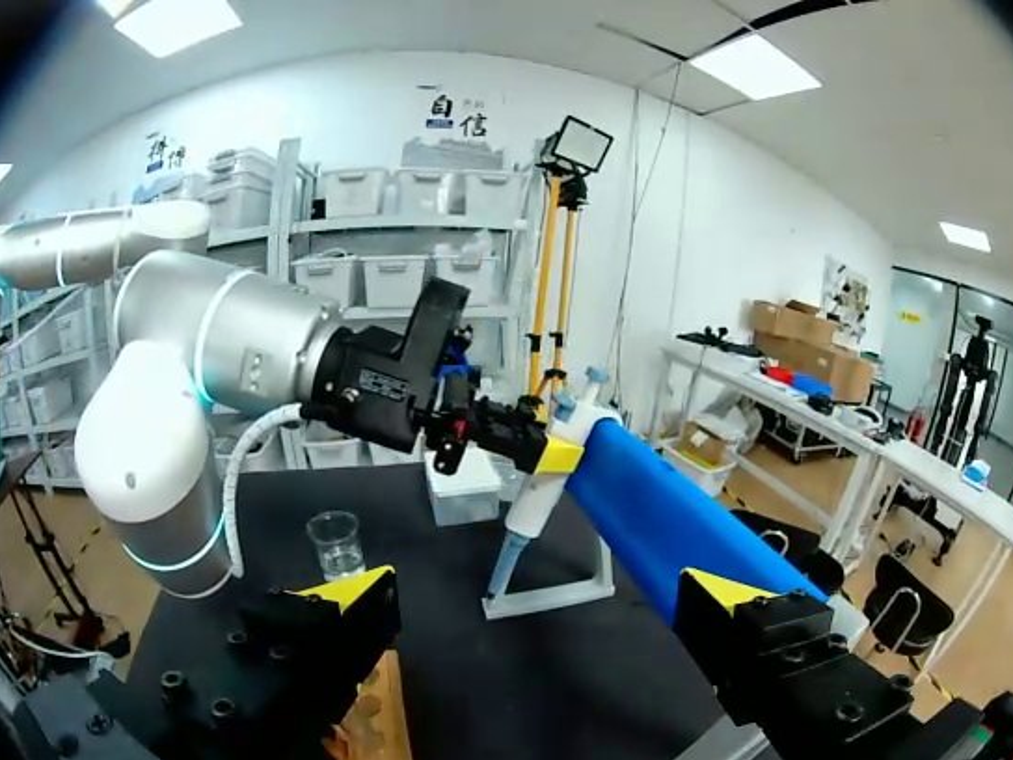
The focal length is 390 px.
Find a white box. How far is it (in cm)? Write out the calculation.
Pixel: (464, 498)
Opposite edges: (430, 491), (500, 481)
Size in the image = √((500 - 430)² + (491 - 481)²) = 71 px
Real size ≈ 10.7 cm
Depth = focal length · real size / size in the image = 390 · 10.7 / 71 = 58.8 cm
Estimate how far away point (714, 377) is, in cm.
206.7
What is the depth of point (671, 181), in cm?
226.5
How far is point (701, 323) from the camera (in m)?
2.798
